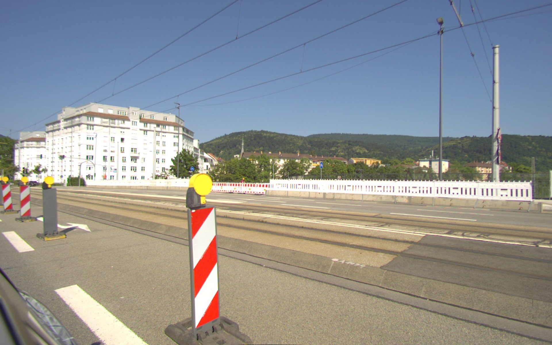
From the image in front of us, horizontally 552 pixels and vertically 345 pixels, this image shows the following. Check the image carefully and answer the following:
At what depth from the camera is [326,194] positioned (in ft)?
70.7

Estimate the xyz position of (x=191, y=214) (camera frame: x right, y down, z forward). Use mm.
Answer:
(-2755, 1443, 9908)

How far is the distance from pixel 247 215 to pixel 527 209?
45.8ft

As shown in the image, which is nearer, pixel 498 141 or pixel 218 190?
pixel 498 141

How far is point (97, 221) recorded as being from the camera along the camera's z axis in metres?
9.43

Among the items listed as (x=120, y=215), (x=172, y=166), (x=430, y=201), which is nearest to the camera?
(x=120, y=215)

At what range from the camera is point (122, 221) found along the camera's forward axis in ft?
29.3

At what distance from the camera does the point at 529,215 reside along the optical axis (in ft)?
40.9

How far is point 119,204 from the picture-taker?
45.7ft

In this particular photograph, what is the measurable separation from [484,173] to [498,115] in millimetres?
5941

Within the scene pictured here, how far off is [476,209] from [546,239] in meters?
10.8

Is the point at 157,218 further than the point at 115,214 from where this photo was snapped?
No

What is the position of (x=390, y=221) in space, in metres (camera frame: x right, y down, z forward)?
(3.48, 1.42, 8.40)

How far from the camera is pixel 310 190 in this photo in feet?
74.0

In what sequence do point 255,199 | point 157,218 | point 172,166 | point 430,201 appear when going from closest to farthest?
point 157,218 < point 430,201 < point 255,199 < point 172,166

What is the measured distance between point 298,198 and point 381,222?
14.8m

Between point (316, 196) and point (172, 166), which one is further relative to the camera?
point (172, 166)

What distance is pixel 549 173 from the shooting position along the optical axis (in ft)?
64.4

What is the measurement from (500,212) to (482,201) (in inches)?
59.7

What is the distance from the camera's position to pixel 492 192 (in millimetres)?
17943

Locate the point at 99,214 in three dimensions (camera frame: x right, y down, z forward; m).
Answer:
(-6.23, 1.51, 10.38)

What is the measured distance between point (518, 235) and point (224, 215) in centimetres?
769

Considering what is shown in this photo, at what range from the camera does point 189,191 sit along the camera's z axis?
33.9 meters
